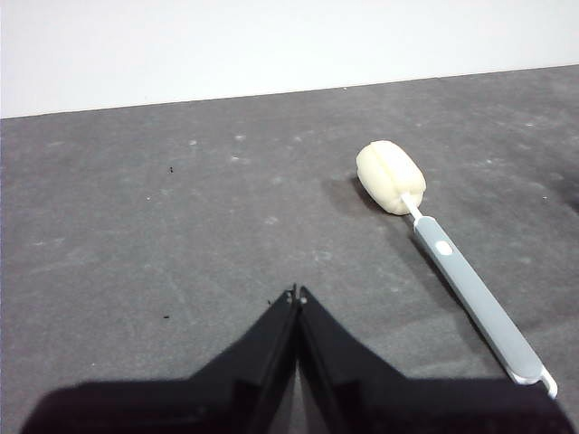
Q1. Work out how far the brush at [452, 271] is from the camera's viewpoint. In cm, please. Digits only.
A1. 29.8

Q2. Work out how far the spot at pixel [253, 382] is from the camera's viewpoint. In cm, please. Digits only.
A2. 7.4

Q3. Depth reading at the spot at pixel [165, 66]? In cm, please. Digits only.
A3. 66.7

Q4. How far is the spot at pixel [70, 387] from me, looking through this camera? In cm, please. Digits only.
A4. 24.2

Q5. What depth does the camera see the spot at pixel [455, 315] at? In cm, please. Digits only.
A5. 28.4

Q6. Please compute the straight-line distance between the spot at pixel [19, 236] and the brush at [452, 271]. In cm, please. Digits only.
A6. 37.3

